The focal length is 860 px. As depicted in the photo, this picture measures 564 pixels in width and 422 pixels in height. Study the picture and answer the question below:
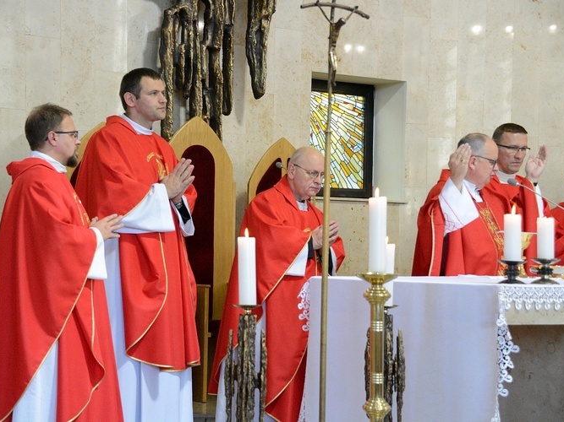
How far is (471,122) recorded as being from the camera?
7941mm

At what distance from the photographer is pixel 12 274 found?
4.16m

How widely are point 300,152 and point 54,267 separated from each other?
1947mm

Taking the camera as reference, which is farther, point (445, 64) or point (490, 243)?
point (445, 64)

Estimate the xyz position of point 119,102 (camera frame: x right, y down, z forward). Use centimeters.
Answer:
(-120, -80, 633)

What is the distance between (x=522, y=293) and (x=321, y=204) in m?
3.92

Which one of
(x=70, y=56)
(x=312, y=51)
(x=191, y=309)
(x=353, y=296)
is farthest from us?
(x=312, y=51)

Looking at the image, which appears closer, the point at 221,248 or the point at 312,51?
the point at 221,248

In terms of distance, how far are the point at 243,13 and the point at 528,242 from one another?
11.7 feet

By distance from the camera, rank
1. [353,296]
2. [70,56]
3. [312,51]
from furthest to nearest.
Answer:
1. [312,51]
2. [70,56]
3. [353,296]

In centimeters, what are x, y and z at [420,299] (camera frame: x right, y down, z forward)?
(61, 39, 378)

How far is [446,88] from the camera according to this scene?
25.9 feet

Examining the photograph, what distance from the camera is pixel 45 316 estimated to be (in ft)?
13.5

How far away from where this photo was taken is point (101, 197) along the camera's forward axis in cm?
484

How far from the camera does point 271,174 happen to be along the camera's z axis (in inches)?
260

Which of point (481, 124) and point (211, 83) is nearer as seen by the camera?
point (211, 83)

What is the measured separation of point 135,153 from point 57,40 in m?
1.57

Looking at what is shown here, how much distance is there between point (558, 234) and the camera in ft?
21.9

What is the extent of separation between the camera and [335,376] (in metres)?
4.18

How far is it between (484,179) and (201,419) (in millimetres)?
2348

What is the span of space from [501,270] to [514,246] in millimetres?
1222

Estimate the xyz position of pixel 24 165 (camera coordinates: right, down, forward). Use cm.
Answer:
(-128, -23, 427)

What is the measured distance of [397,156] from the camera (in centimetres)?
778
